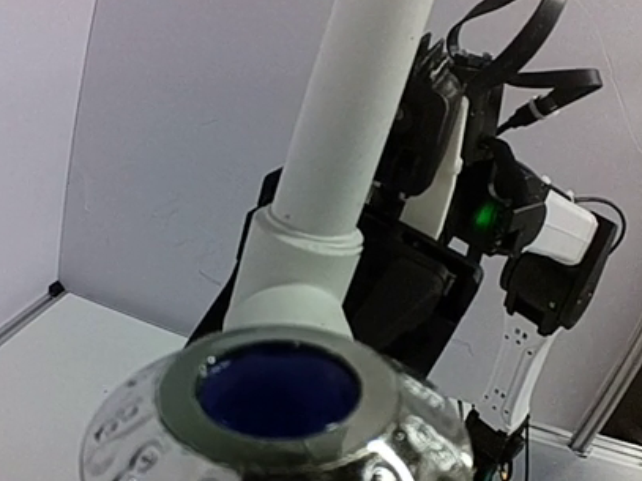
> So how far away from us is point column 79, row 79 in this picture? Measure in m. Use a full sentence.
The camera sees point column 79, row 79 at a depth of 0.821 m.
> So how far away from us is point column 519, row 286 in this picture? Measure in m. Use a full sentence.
The camera sees point column 519, row 286 at a depth of 0.561 m.
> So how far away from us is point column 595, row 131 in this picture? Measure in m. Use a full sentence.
The camera sees point column 595, row 131 at a depth of 0.734 m.
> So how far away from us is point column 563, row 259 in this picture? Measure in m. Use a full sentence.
The camera sees point column 563, row 259 at a depth of 0.479 m.
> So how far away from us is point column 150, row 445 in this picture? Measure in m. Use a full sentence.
The camera sees point column 150, row 445 at a depth of 0.056 m.
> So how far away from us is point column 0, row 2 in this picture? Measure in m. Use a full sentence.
The camera sees point column 0, row 2 at a depth of 0.559 m.
